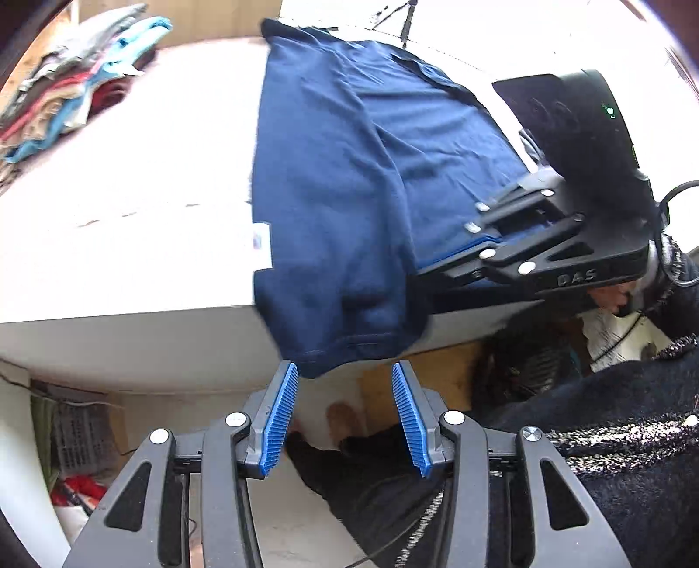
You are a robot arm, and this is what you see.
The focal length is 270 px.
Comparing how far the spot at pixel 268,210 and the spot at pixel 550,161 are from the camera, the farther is the spot at pixel 268,210.
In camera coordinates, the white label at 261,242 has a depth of 17.9 cm.
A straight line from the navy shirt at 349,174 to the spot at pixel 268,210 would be 8.1 cm long.
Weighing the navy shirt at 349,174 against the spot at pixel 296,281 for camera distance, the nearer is the spot at pixel 296,281.
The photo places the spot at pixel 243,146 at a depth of 21.2 cm.
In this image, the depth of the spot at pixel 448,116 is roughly 34.0 cm.
